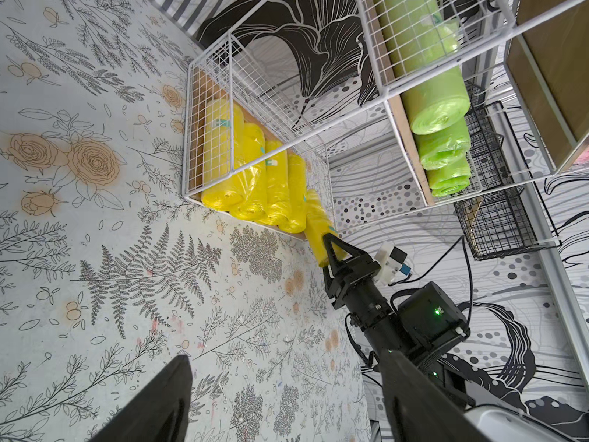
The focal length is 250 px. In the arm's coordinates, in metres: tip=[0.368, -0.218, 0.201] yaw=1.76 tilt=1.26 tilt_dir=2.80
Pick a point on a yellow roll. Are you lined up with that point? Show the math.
Yellow roll: at (224, 195)
Spot straight below the gripper: (68, 365)
Gap right in the image ~ 0.082 m
Gap up in the image ~ 0.170 m
Image right, in the arm's axes = (cos(yaw), sin(yaw)) = (cos(1.76), sin(1.76)) = (-0.188, 0.982)
Image up, in the arm's axes = (-sin(yaw), cos(yaw)) = (-0.982, -0.188)
Move = gap right * image right + gap up * image up = 0.082 * (-0.188, 0.982) + 0.170 * (-0.982, -0.188) = (-0.182, 0.049) m
Goal = tip + move = (0.368, -0.218) + (-0.182, 0.049) = (0.186, -0.169) m
Length of the move = sqrt((-0.182)**2 + 0.049**2) = 0.188 m
Lined up (within 0.02 m)? 0.188 >= 0.02, so no
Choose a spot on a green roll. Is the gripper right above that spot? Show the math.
Green roll: at (442, 146)
Spot straight below the gripper: (68, 365)
Gap right in the image ~ 0.153 m
Gap up in the image ~ 0.182 m
Image right, in the arm's axes = (cos(yaw), sin(yaw)) = (cos(1.76), sin(1.76)) = (-0.188, 0.982)
Image up, in the arm's axes = (-sin(yaw), cos(yaw)) = (-0.982, -0.188)
Move = gap right * image right + gap up * image up = 0.153 * (-0.188, 0.982) + 0.182 * (-0.982, -0.188) = (-0.207, 0.116) m
Goal = tip + move = (0.368, -0.218) + (-0.207, 0.116) = (0.161, -0.102) m
Length of the move = sqrt((-0.207)**2 + 0.116**2) = 0.237 m
Lined up (within 0.02 m)? 0.237 >= 0.02, so no
